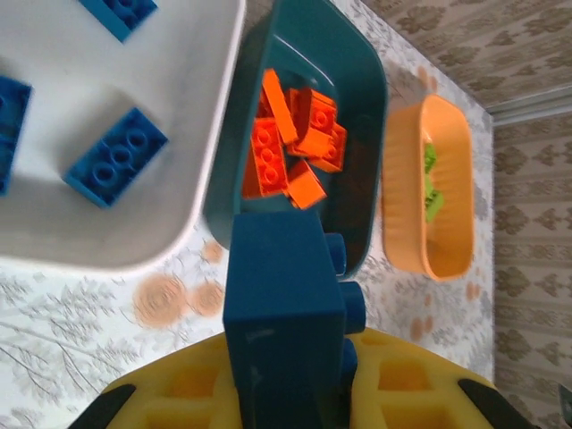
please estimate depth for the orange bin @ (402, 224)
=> approx. 44 cm
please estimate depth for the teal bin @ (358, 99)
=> approx. 39 cm
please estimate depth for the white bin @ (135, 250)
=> approx. 21 cm
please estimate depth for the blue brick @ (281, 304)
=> approx. 6 cm
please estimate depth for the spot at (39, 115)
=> approx. 21 cm
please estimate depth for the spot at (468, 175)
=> approx. 53 cm
